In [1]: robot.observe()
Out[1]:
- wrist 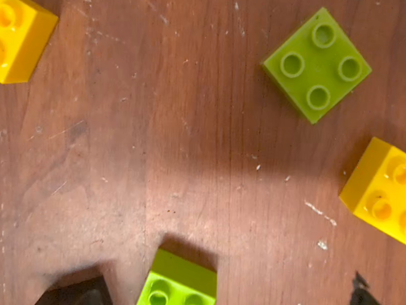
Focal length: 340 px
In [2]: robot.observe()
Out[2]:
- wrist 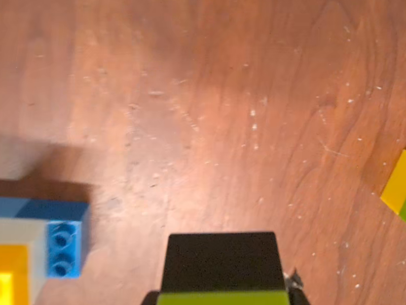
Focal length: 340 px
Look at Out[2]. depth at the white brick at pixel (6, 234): 16 centimetres.
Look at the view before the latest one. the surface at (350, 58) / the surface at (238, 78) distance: 5 centimetres.
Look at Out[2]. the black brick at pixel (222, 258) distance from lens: 9 centimetres.
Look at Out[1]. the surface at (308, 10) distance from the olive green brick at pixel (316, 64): 3 centimetres.
